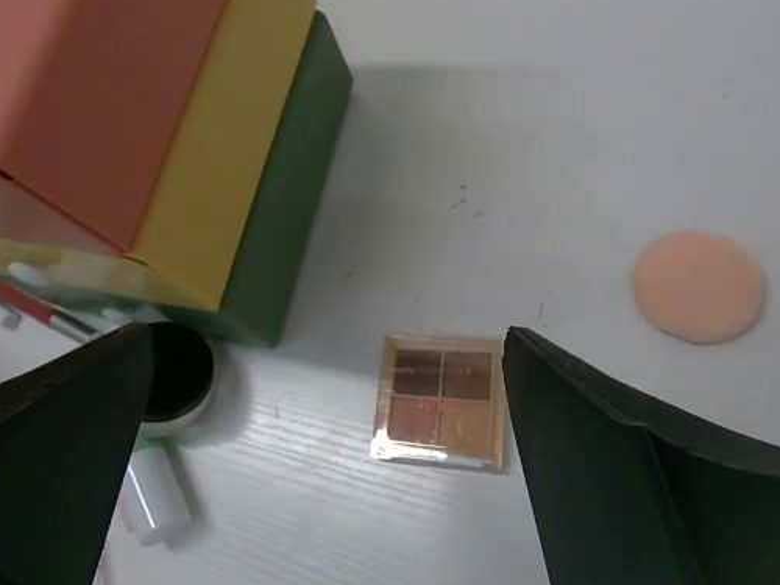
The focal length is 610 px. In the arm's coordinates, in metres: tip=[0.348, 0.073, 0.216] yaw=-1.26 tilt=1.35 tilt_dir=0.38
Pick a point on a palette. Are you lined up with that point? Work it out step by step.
Palette: at (442, 401)
Spot straight below the gripper: (457, 458)
Offset right in the image ~ -0.006 m
Offset up in the image ~ 0.028 m
Image right, in the arm's axes = (cos(yaw), sin(yaw)) = (cos(-1.26), sin(-1.26)) = (0.306, -0.952)
Image up, in the arm's axes = (-sin(yaw), cos(yaw)) = (0.952, 0.306)
Move = offset right * image right + offset up * image up = -0.006 * (0.306, -0.952) + 0.028 * (0.952, 0.306) = (0.025, 0.014) m
Target = tip + move = (0.348, 0.073) + (0.025, 0.014) = (0.373, 0.087) m
Length of the move = sqrt(0.025**2 + 0.014**2) = 0.029 m
Lined up (within 0.02 m)? 0.029 >= 0.02, so no
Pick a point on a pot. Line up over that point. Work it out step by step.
Pot: at (173, 375)
Spot straight below the gripper: (457, 458)
Offset right in the image ~ -0.154 m
Offset up in the image ~ 0.048 m
Image right, in the arm's axes = (cos(yaw), sin(yaw)) = (cos(-1.26), sin(-1.26)) = (0.306, -0.952)
Image up, in the arm's axes = (-sin(yaw), cos(yaw)) = (0.952, 0.306)
Move = offset right * image right + offset up * image up = -0.154 * (0.306, -0.952) + 0.048 * (0.952, 0.306) = (-0.001, 0.161) m
Target = tip + move = (0.348, 0.073) + (-0.001, 0.161) = (0.347, 0.234) m
Length of the move = sqrt((-0.001)**2 + 0.161**2) = 0.161 m
Already lined up (within 0.02 m)? 0.161 >= 0.02, so no
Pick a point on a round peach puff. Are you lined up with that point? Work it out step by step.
Round peach puff: at (698, 286)
Spot straight below the gripper: (457, 458)
Offset right in the image ~ 0.129 m
Offset up in the image ~ 0.078 m
Image right, in the arm's axes = (cos(yaw), sin(yaw)) = (cos(-1.26), sin(-1.26)) = (0.306, -0.952)
Image up, in the arm's axes = (-sin(yaw), cos(yaw)) = (0.952, 0.306)
Move = offset right * image right + offset up * image up = 0.129 * (0.306, -0.952) + 0.078 * (0.952, 0.306) = (0.114, -0.099) m
Target = tip + move = (0.348, 0.073) + (0.114, -0.099) = (0.462, -0.026) m
Length of the move = sqrt(0.114**2 + (-0.099)**2) = 0.151 m
Lined up (within 0.02 m)? 0.151 >= 0.02, so no
